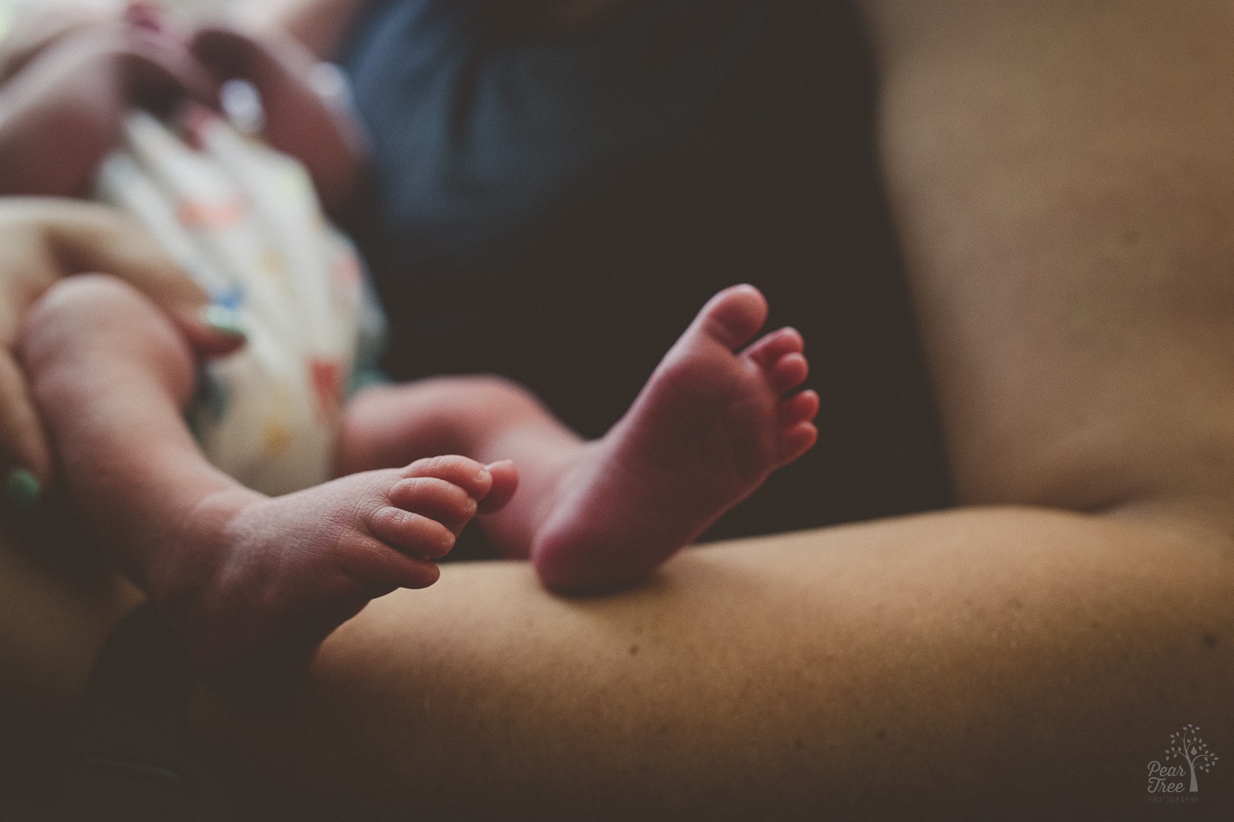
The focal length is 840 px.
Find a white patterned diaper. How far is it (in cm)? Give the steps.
Pixel: (259, 283)
Edge pixels: (189, 113), (323, 479)
Size in the image = sqrt((323 - 189)**2 + (479 - 113)**2) = 390 px
True size ~ 11.0 cm
Distance from the camera = focal length * true size / size in the image = 840 * 11.0 / 390 = 23.7 cm
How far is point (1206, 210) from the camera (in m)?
0.166
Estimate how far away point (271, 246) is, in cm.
24.9
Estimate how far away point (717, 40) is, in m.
0.225
